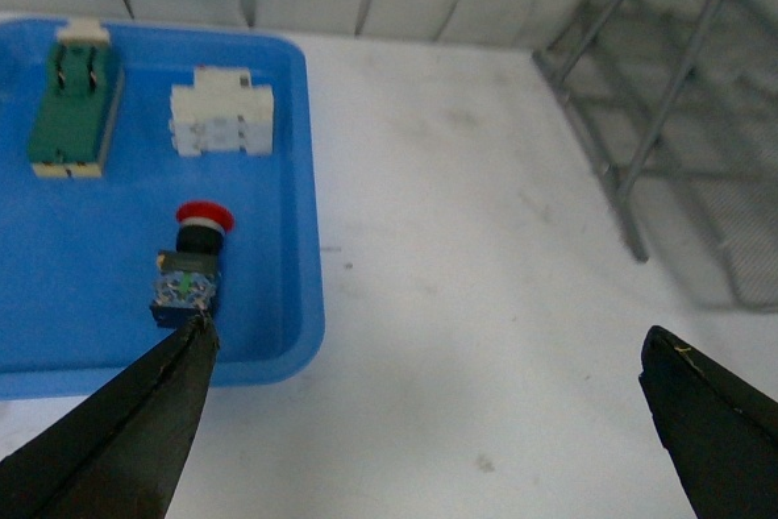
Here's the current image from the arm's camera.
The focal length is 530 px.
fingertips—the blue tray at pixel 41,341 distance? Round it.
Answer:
Something like 0.29 m.
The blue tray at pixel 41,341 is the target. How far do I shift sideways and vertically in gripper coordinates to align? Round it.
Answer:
You'd move 0.20 m to the left and 0.15 m down.
